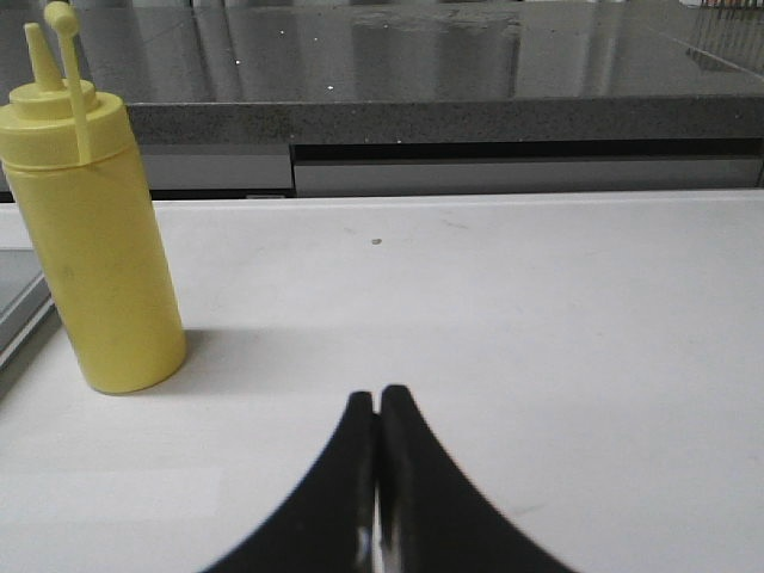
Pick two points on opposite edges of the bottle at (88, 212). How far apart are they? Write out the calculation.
Real size ≈ 19.8 cm
Opposite edges: (26, 24), (147, 387)
Apparent size = √((147 − 26)² + (387 − 24)²) = 383 px
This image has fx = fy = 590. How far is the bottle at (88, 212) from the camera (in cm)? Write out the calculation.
Depth = focal length × real size ÷ apparent size = 590 × 19.8 ÷ 383 = 30.5 cm
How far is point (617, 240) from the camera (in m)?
0.498
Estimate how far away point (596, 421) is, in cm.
32.5
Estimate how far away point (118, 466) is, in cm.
30.5
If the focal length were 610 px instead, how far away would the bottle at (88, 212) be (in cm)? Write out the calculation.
Depth = focal length × real size ÷ apparent size = 610 × 19.8 ÷ 383 = 31.5 cm
